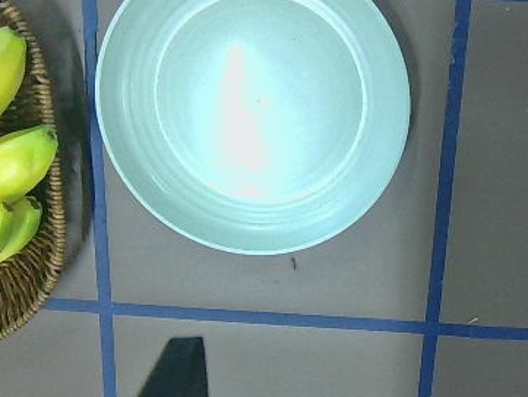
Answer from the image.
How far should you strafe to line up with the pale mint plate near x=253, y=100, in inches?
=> Estimate: 3.5in left.
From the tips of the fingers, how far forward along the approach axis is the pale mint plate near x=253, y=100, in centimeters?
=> It's 29.8cm.
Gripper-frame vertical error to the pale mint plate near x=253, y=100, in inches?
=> You'd move 1.2in up.
